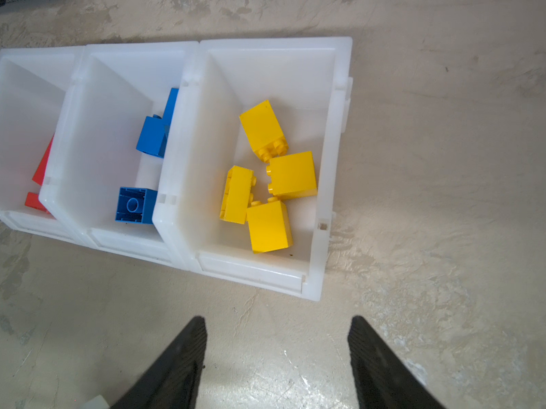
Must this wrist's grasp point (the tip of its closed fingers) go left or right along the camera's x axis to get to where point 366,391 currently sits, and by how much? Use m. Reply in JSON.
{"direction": "right", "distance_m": 0.031}

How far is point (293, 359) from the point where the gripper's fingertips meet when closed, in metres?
0.15

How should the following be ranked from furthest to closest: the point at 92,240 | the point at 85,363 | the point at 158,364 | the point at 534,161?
the point at 85,363
the point at 92,240
the point at 534,161
the point at 158,364

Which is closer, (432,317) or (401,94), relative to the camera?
(432,317)

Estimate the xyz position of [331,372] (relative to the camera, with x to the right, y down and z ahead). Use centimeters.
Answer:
(5.2, 14.1, 20.8)

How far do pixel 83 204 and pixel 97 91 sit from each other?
0.342ft

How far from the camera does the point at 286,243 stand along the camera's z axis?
197mm

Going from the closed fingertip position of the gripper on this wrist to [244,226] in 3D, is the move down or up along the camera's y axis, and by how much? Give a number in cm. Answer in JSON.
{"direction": "up", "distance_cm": 2.8}

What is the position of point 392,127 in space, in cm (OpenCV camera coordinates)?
(11.7, -7.0, 22.0)

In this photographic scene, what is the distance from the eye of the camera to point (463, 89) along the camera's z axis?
20.9cm

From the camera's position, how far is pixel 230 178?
227 millimetres

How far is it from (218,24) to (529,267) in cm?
39.2

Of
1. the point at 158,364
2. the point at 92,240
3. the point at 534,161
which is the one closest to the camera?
the point at 158,364

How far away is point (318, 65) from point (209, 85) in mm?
90

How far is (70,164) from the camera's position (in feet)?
0.70

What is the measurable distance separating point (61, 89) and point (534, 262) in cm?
52.6

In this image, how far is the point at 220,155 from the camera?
22.5 cm

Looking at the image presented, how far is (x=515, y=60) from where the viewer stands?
0.20m

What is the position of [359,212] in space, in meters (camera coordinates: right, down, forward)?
(0.082, 0.007, 0.218)

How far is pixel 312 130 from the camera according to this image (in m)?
0.24

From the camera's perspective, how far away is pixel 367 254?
0.696ft

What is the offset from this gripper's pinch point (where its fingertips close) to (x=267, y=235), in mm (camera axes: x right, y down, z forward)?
(-6, -24, 107)

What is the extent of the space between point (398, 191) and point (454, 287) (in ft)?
0.29

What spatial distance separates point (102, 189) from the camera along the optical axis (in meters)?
0.24

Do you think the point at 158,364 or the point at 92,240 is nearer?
the point at 158,364

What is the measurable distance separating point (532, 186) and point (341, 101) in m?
0.18

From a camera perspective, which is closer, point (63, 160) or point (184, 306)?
point (63, 160)
